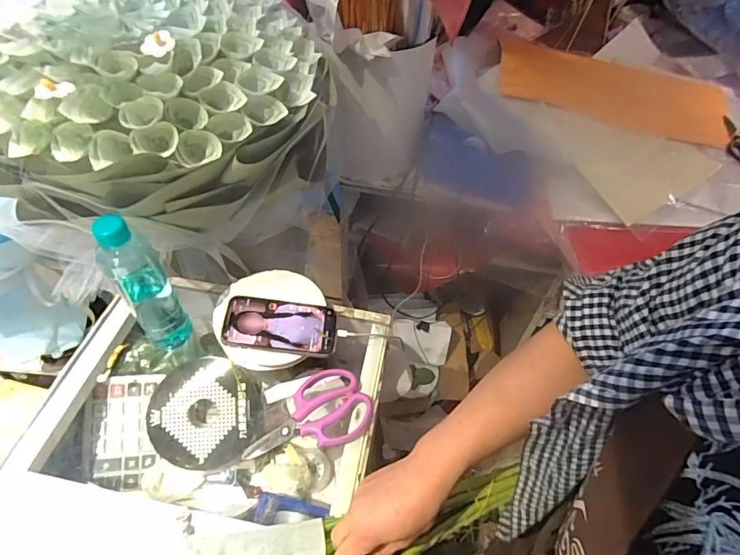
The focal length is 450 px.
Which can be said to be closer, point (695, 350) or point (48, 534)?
point (695, 350)

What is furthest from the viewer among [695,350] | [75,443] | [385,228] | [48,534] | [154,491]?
[385,228]

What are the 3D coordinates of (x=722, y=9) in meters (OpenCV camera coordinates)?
(0.769, -0.586, 0.977)

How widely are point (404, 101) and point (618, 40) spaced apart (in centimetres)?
64.4

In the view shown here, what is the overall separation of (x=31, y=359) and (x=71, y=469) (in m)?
0.779

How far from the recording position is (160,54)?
1.693ft

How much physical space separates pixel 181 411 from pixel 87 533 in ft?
0.537

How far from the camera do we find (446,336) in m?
1.115

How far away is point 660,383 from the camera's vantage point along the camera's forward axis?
240 mm

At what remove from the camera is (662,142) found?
94.9 centimetres

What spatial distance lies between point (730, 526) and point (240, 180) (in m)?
0.503

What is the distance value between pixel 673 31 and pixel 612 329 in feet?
3.779

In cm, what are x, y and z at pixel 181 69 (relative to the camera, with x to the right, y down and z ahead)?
(-23.0, -25.4, 54.5)

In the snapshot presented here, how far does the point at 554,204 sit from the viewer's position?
2.793 ft

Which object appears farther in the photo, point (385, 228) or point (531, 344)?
point (385, 228)

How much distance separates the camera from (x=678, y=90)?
3.480 ft

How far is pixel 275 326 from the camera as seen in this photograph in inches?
23.42

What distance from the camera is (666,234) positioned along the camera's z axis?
811 mm

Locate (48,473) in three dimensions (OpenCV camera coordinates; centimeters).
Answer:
(-36.2, 22.2, 50.5)

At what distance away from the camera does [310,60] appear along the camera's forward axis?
60.2 cm

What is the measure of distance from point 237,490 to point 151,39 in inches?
23.36

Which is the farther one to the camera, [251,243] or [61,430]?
[251,243]

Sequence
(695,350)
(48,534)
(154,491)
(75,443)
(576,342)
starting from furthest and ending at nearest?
(154,491)
(75,443)
(48,534)
(576,342)
(695,350)
